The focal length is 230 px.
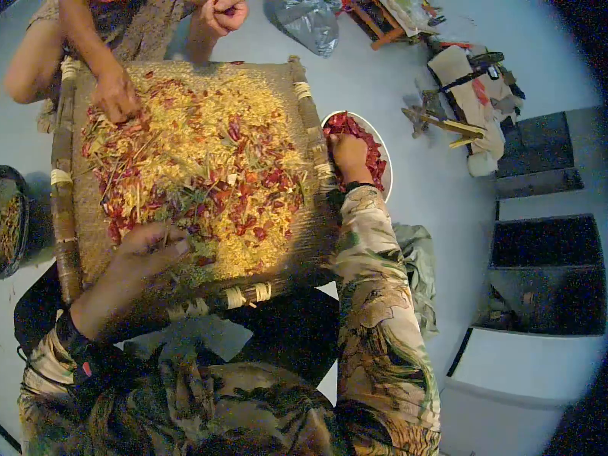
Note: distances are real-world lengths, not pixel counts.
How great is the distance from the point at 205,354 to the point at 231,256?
0.20m

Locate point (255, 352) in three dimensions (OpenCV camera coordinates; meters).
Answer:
(-0.081, 0.226, 0.373)

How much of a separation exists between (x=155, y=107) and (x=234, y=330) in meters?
0.48

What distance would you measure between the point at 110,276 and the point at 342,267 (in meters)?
0.41

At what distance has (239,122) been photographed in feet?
1.52

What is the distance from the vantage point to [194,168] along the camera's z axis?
407 mm

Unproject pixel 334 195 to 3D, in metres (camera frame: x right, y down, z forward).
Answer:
(0.067, -0.068, 0.499)

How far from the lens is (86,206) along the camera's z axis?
0.29m

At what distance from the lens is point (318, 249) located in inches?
19.17

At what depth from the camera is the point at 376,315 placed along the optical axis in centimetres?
25.3

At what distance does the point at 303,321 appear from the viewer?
16.65 inches

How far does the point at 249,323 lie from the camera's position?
1.257 ft

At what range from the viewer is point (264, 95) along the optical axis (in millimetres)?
520

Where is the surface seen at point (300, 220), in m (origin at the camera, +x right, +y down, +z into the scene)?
(-0.008, -0.017, 0.514)

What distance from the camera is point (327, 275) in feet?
1.52
